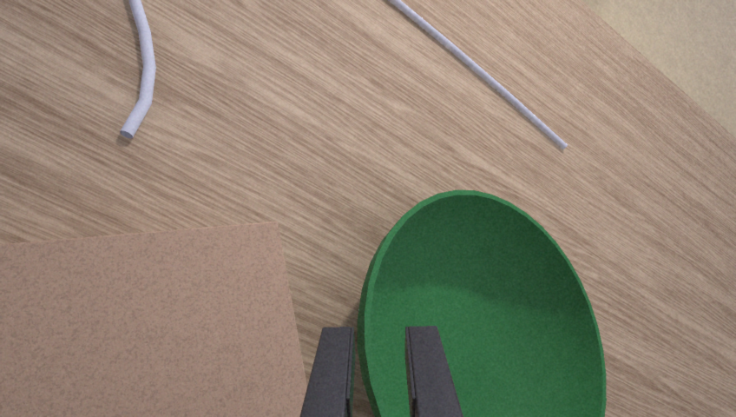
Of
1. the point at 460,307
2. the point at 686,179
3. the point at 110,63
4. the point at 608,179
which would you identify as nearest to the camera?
the point at 110,63

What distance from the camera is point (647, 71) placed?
0.542 m

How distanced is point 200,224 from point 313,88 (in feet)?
0.383

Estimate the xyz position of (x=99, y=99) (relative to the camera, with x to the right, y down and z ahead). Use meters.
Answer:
(-0.132, -0.053, 0.202)

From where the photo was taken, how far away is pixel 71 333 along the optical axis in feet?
0.445

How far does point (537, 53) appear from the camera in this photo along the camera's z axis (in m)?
0.421

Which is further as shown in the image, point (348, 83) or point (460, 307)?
point (348, 83)

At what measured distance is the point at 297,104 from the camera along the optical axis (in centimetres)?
25.7

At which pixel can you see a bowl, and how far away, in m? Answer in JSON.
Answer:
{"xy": [482, 312], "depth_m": 0.266}

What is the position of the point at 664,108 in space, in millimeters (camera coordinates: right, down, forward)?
(380, -129, 528)

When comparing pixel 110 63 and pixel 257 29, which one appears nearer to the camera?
pixel 110 63

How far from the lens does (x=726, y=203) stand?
0.520m

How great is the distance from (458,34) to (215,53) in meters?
0.220

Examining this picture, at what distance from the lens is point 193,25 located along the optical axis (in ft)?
0.789

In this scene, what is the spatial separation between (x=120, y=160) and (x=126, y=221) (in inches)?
1.21

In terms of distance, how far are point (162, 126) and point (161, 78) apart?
1.14 inches

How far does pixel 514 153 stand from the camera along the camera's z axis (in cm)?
34.6

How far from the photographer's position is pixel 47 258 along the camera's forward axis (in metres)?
0.139
